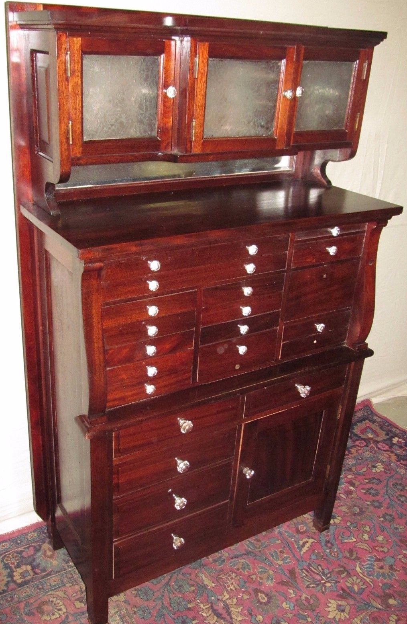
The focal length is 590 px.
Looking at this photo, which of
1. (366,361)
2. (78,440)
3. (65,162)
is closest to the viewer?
(65,162)

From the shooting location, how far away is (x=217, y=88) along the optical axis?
171 cm

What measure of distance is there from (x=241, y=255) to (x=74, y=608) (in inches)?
54.2

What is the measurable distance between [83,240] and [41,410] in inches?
34.5

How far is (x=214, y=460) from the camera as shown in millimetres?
2002

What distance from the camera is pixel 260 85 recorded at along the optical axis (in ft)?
5.85

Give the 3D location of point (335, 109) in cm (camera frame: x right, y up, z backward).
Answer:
(45, 69, -200)

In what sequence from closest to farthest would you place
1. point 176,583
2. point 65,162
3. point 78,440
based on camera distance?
point 65,162 < point 78,440 < point 176,583

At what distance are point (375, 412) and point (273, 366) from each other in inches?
60.2

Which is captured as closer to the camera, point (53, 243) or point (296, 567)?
point (53, 243)

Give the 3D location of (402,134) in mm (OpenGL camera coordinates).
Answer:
(965, 856, -2848)

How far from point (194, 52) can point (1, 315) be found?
109 centimetres

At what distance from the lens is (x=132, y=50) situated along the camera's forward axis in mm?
1538

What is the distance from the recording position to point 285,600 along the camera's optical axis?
2.16m

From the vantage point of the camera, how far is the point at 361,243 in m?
2.06

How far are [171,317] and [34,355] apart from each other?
62 cm

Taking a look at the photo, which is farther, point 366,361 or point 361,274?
point 366,361

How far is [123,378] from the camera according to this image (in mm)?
1682

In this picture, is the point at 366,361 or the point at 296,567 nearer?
the point at 296,567

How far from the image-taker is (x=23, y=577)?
2182 millimetres

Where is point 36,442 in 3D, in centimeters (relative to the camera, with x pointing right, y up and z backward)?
(-62, -48, -217)

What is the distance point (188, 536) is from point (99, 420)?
2.20 feet

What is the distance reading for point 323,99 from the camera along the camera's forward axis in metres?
1.96
